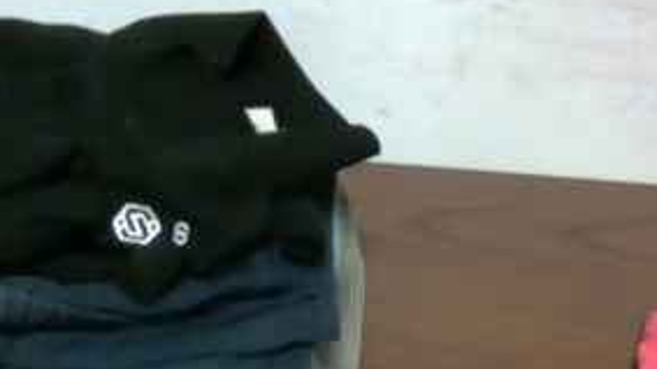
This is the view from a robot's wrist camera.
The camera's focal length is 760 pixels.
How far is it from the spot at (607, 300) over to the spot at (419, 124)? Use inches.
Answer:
roughly 8.7 in
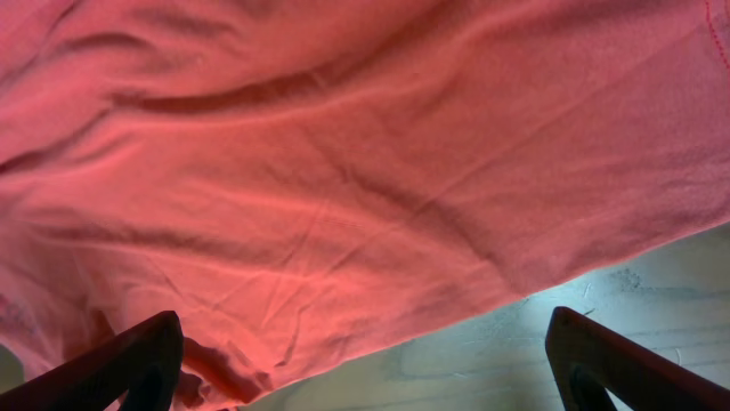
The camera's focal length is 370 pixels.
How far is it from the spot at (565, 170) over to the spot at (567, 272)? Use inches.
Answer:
roughly 2.4 in
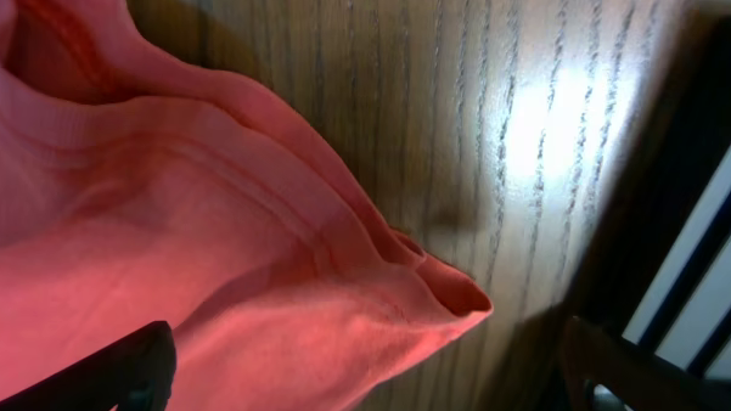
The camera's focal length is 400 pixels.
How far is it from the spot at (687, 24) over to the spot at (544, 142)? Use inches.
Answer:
roughly 1.6 in
